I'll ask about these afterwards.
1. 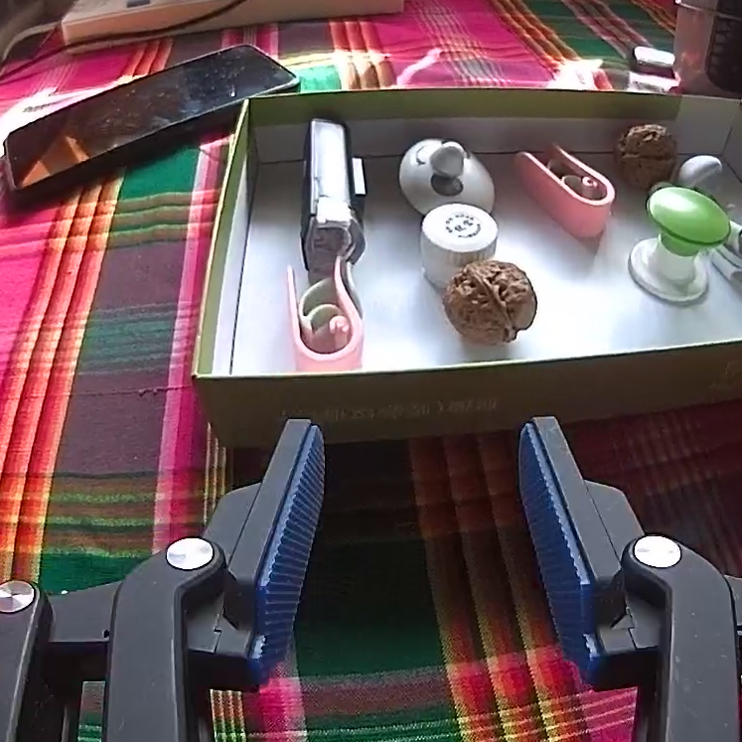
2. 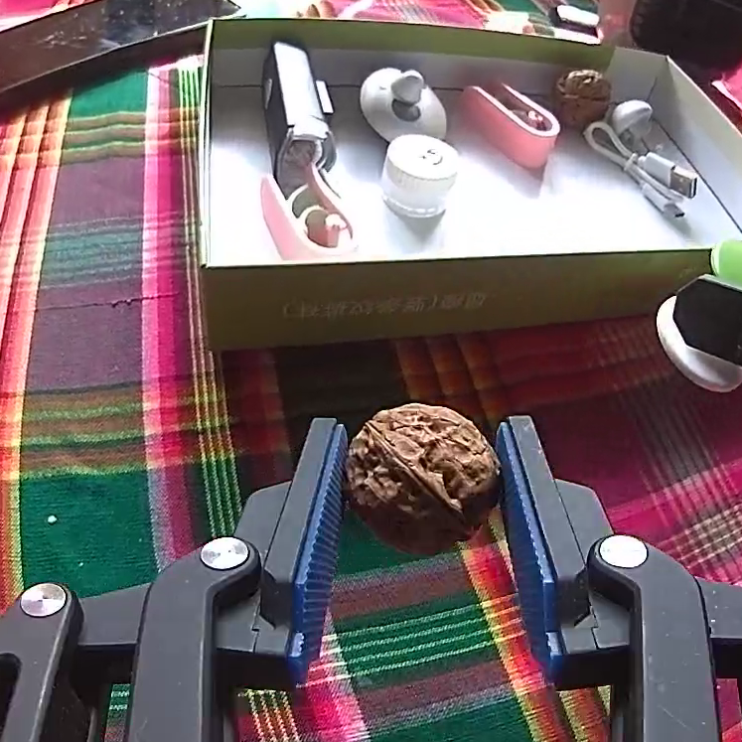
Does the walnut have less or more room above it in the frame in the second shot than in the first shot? more
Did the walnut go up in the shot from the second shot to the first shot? yes
